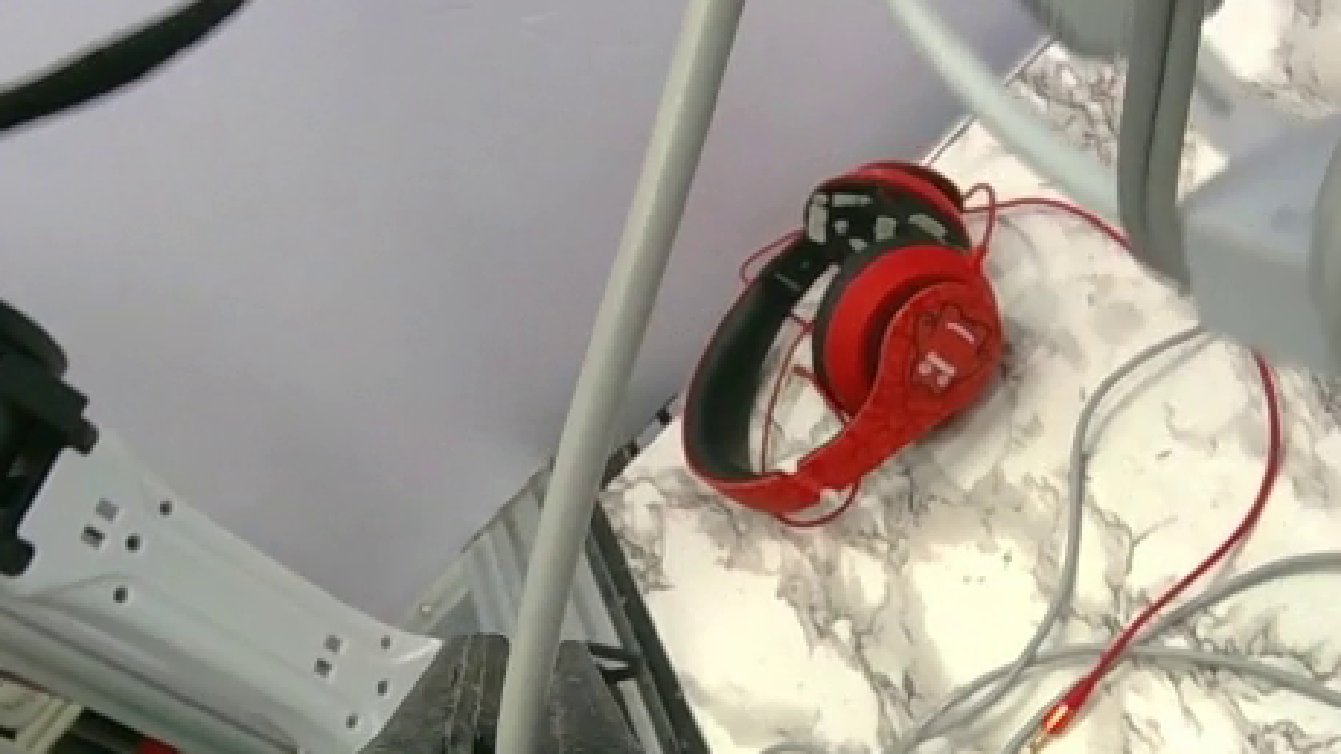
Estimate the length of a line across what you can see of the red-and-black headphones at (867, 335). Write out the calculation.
Real size ≈ 18.0 cm
Endpoints: (745, 506), (962, 203)
Apparent size = √((962 − 745)² + (506 − 203)²) = 373 px
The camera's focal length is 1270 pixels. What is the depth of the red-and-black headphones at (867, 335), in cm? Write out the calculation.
Depth = focal length × real size / apparent size = 1270 × 18.0 / 373 = 61.3 cm
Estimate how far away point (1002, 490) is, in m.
0.56
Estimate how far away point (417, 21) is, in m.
0.68
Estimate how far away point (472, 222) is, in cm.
75.1
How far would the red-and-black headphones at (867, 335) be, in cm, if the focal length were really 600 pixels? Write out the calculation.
Depth = focal length × real size / apparent size = 600 × 18.0 / 373 = 29.0 cm
